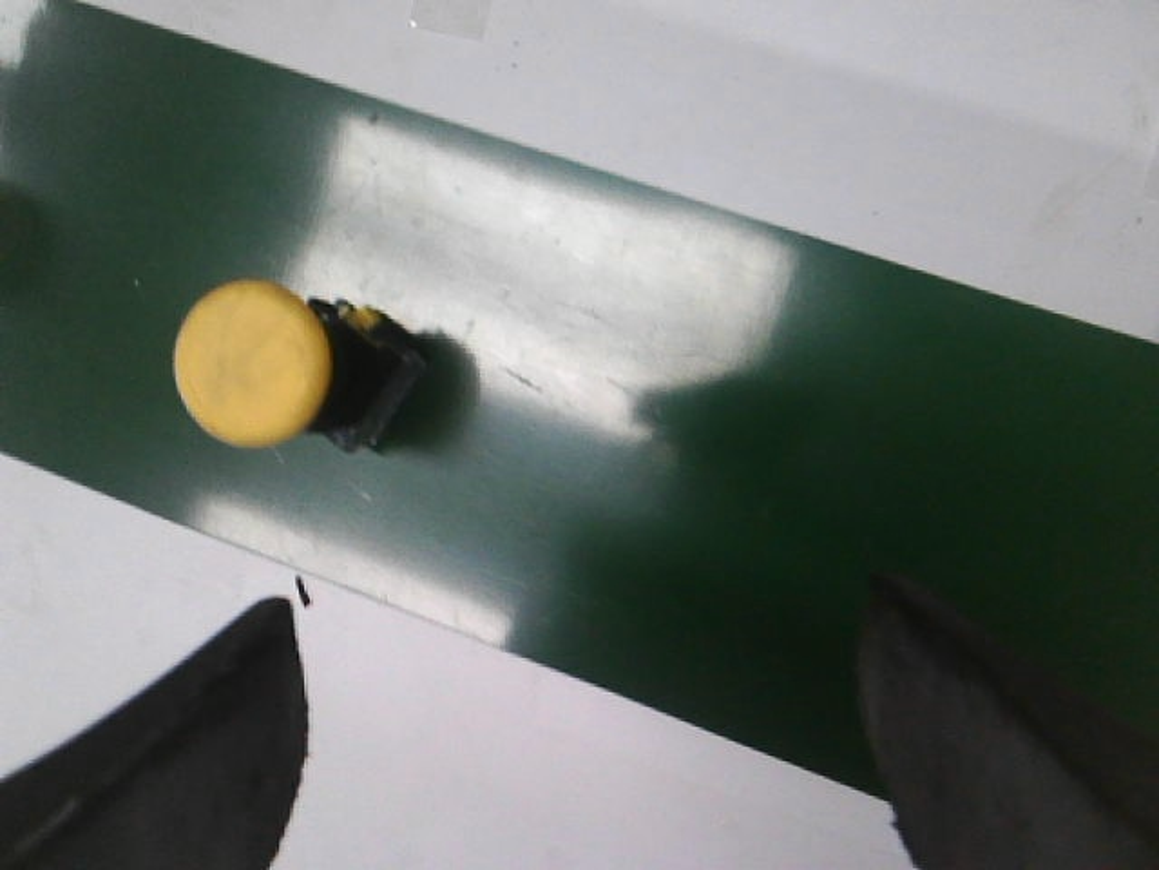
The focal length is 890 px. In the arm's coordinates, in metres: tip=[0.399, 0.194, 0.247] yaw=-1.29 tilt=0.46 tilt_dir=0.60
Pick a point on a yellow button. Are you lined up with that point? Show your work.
Yellow button: at (250, 354)
Where the gripper would land: (670, 555)
Offset right in the picture ≈ -0.090 m
Offset up in the picture ≈ 0.054 m
Picture right, in the arm's axes = (cos(yaw), sin(yaw)) = (cos(-1.29), sin(-1.29)) = (0.277, -0.961)
Picture up, in the arm's axes = (-sin(yaw), cos(yaw)) = (0.961, 0.277)
Move = offset right * picture right + offset up * picture up = -0.090 * (0.277, -0.961) + 0.054 * (0.961, 0.277) = (0.027, 0.101) m
New position = tip + move = (0.399, 0.194) + (0.027, 0.101) = (0.426, 0.295) m
Distance to move = sqrt(0.027^2 + 0.101^2) = 0.105 m
Lined up (within 0.02 m)? 0.105 >= 0.02, so no
